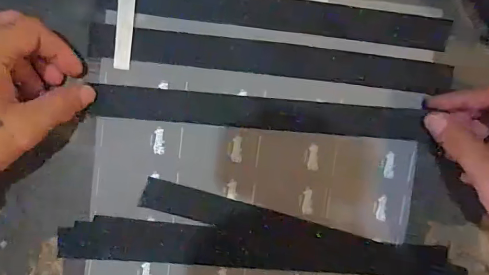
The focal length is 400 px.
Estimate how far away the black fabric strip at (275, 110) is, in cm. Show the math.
Edges: (95, 99), (420, 126)
Real span: about 25.9 cm
Apparent span = sqrt((420 - 95)^2 + (126 - 99)^2) = 326 px
Depth = focal length * real span / apparent span = 400 * 25.9 / 326 = 31.8 cm
